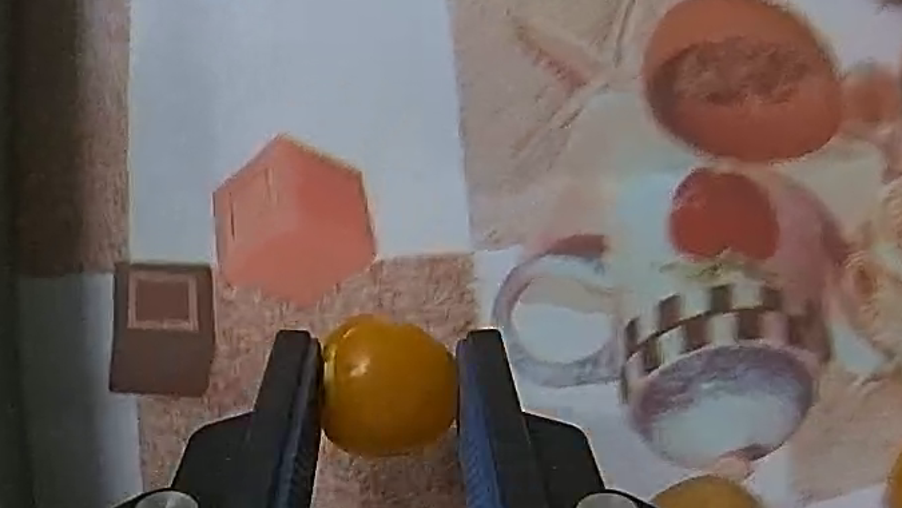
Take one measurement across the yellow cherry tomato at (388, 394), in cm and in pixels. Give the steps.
Real span ≈ 2.1 cm
Edges: (387, 455), (391, 320)
Span in pixels = √((391 - 387)² + (455 - 320)²) = 135 px
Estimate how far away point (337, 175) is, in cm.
16.0
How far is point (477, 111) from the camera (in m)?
0.165
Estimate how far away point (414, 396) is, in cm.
11.6
